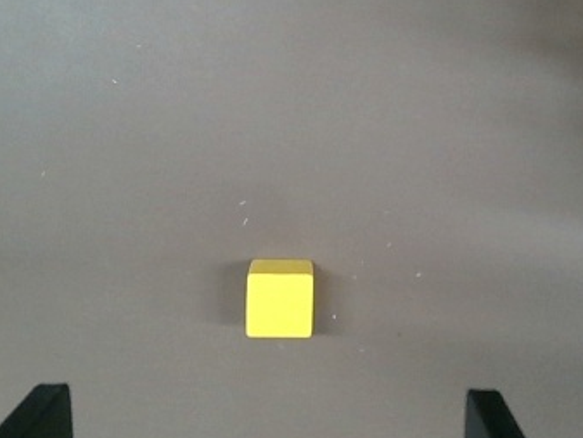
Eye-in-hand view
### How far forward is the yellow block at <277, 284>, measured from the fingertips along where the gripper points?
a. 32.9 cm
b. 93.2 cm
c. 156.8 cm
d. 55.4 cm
a. 32.9 cm

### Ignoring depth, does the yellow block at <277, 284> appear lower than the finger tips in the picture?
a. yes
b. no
b. no

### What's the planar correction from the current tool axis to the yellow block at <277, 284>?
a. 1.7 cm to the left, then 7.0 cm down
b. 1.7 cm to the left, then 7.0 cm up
a. 1.7 cm to the left, then 7.0 cm down

